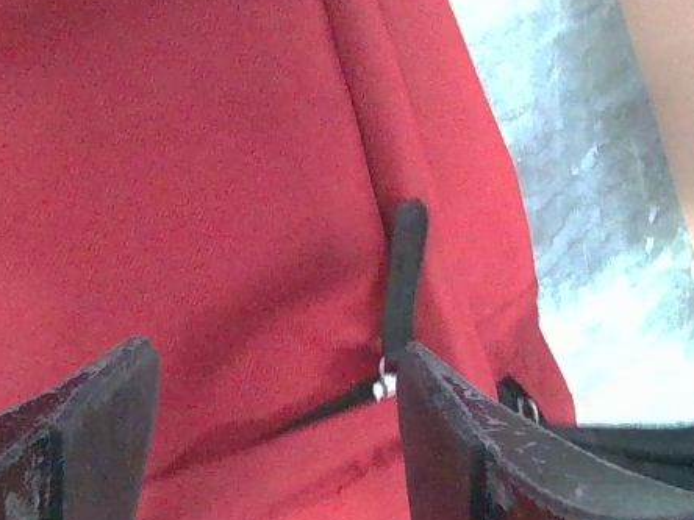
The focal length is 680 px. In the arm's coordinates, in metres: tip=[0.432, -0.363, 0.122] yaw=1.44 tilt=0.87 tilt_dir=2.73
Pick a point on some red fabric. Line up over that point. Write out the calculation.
Red fabric: at (33, 127)
Spot straight below the gripper: (239, 326)
Gap right in the picture ≈ -0.052 m
Gap up in the picture ≈ 0.051 m
Picture right, in the arm's axes = (cos(yaw), sin(yaw)) = (cos(1.44), sin(1.44)) = (0.130, 0.991)
Picture up, in the arm's axes = (-sin(yaw), cos(yaw)) = (-0.991, 0.130)
Move = gap right × picture right + gap up × picture up = -0.052 × (0.130, 0.991) + 0.051 × (-0.991, 0.130) = (-0.057, -0.045) m
Target = tip + move = (0.432, -0.363) + (-0.057, -0.045) = (0.375, -0.408) m
Length of the move = √((-0.057)² + (-0.045)²) = 0.073 m
Lined up before moving (within 0.02 m)? 0.073 ≥ 0.02, so no
